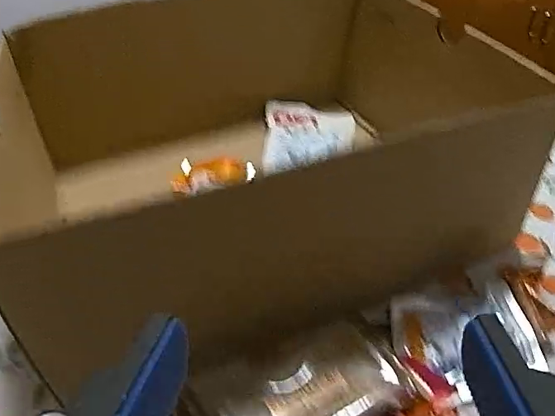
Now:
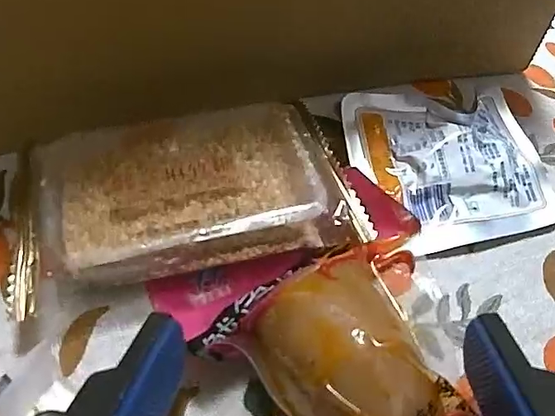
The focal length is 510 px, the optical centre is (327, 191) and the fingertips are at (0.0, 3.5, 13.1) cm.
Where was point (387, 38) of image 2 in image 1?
[413, 259]
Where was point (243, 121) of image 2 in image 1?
[328, 339]
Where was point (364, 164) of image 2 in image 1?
[412, 351]
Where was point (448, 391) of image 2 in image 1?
out of view
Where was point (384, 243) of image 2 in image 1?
[438, 400]
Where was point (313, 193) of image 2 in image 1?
[390, 378]
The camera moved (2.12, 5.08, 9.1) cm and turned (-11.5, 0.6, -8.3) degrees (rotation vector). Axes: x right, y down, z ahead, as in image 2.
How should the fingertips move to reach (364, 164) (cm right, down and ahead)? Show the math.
Same point in image 1: (412, 351)
Lens distortion: too large to triangulate
Depth: about 17.9 cm
Right of the camera = (x - centre x) * depth / focal length = (364 - 327) * 17.9 / 510 = 1.3 cm
Down from the camera = (y - centre y) * depth / focal length = (164 - 191) * 17.9 / 510 = -0.9 cm
From the fingertips = (right, down, depth) - fingertips = (1.3, -0.9, 17.9) - (0.0, 3.5, 13.1) = (1.3, -4.4, 4.8) cm
Between the fingers? no
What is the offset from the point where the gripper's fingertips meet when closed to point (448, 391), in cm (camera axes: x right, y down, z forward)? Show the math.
Same point in image 1: out of view, so can't triangulate
Depth: about 11.5 cm
Right of the camera: about 3.0 cm
Down from the camera: about 4.9 cm
From the fingertips = (right, down, depth) - fingertips = (3.0, 4.9, 11.5) - (0.0, 3.5, 13.1) = (3.0, 1.4, -1.6) cm
Between the fingers? maybe
